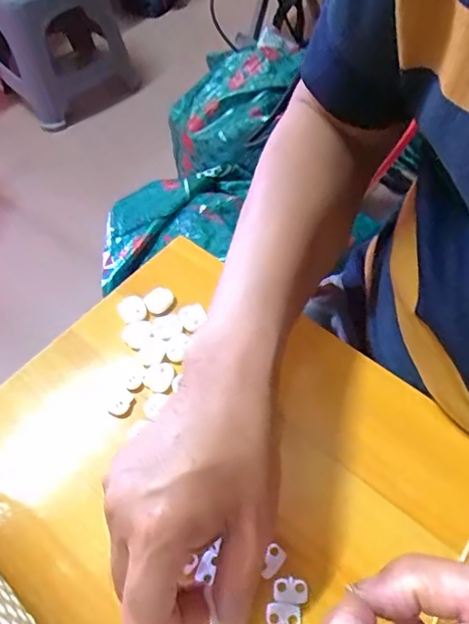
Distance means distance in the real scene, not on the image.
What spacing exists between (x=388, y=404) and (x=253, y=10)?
1360mm

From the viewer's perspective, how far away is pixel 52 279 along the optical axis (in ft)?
4.185

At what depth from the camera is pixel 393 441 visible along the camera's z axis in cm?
33.0

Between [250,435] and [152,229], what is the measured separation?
1.857ft

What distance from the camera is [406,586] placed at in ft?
0.663

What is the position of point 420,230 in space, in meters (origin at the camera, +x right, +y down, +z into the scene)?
(0.116, -0.050, 0.320)

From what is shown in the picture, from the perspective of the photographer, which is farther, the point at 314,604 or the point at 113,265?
the point at 113,265

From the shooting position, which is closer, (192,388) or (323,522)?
(192,388)

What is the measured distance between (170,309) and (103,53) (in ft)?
4.606

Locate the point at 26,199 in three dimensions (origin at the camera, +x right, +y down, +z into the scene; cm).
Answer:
(-49.1, -26.3, 120.6)

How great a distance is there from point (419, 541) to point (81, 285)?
116.9 cm

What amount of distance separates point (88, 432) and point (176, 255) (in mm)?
161

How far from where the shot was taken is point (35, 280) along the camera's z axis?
124.9 centimetres

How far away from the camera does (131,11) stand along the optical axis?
172.5 centimetres

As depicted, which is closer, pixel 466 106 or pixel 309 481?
pixel 466 106

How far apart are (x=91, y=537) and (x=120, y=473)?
0.093 m

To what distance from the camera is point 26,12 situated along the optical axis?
124.5 cm

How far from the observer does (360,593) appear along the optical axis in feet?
0.691

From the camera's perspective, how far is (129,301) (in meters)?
0.386

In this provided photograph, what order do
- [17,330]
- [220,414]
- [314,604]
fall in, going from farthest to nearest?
1. [17,330]
2. [314,604]
3. [220,414]

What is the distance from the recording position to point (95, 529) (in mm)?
299

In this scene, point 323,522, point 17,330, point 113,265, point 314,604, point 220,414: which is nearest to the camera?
point 220,414

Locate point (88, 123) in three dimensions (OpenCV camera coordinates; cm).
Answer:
(-38.6, -49.3, 136.8)
